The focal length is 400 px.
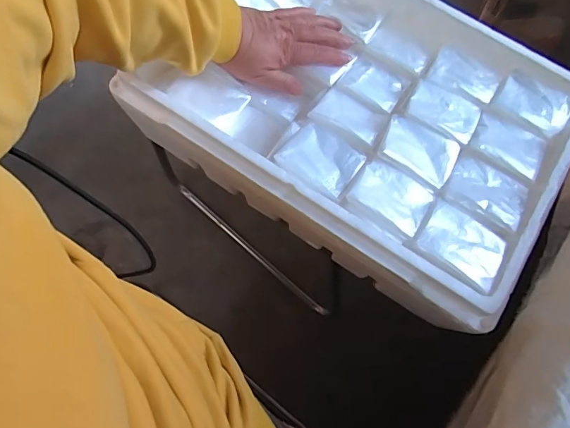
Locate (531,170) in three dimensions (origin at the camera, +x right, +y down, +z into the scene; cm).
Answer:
(26.9, -4.7, 43.4)

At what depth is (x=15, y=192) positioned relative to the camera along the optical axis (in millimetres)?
183

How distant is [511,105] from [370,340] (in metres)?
0.53

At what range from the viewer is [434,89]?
46.8 centimetres

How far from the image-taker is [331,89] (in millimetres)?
476

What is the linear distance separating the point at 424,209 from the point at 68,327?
0.34m

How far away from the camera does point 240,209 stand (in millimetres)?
914

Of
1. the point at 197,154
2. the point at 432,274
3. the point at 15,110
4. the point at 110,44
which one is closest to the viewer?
the point at 15,110

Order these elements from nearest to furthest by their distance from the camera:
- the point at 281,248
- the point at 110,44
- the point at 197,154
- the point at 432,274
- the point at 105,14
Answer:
the point at 105,14 → the point at 110,44 → the point at 432,274 → the point at 197,154 → the point at 281,248

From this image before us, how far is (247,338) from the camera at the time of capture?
2.911 feet

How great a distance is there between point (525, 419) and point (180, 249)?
770mm

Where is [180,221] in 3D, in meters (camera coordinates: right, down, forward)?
(-0.244, 0.016, 0.946)

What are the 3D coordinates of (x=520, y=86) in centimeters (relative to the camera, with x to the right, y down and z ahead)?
(27.7, -15.0, 46.8)

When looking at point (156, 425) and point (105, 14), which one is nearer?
point (156, 425)

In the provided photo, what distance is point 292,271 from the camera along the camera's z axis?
942 mm

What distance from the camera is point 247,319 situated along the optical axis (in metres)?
0.90

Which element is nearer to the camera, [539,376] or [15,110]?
[15,110]

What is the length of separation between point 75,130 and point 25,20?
2.828 feet

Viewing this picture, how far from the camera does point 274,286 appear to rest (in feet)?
2.95

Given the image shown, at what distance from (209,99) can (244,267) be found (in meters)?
0.52

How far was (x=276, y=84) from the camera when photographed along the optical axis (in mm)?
475

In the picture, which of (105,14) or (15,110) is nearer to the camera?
(15,110)

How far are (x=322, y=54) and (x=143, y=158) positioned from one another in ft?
2.08
